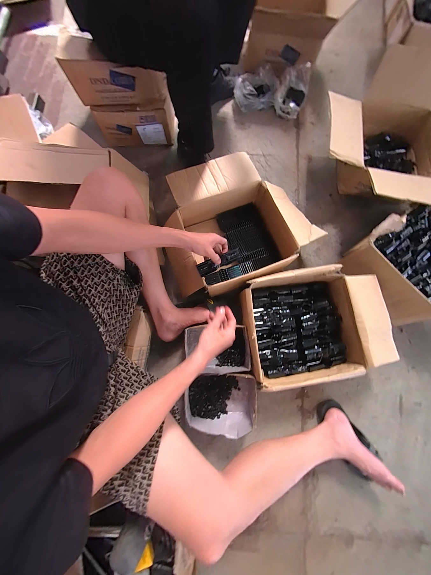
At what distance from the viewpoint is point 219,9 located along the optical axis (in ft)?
1.569

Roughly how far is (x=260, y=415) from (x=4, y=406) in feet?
2.010

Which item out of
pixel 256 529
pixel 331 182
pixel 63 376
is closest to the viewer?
pixel 63 376

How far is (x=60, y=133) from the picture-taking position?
78.4 cm

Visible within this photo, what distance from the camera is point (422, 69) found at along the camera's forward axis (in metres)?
0.664

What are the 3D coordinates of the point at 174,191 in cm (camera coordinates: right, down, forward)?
(-13.3, -31.4, 61.1)

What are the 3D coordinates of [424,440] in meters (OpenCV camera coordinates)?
(0.667, 0.490, 0.598)

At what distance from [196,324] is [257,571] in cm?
72.0

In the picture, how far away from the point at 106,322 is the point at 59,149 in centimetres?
49.0

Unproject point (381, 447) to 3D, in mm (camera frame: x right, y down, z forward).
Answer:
(537, 515, 604)

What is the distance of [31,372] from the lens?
0.248m

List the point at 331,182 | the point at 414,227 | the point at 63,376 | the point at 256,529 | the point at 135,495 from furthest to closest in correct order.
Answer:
the point at 331,182 → the point at 414,227 → the point at 256,529 → the point at 135,495 → the point at 63,376

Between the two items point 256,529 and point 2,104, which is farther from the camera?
point 2,104

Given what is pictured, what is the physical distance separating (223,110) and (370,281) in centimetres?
94.2

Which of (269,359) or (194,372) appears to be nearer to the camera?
(194,372)

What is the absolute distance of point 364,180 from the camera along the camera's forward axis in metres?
0.688

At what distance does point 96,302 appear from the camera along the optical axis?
438 mm

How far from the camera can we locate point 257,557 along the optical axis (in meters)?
0.540

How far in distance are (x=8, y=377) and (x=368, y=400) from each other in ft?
2.969

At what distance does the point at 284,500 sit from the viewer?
0.573 meters

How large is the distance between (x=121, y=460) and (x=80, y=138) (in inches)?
43.68

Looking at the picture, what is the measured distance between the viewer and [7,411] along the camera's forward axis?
0.214 meters
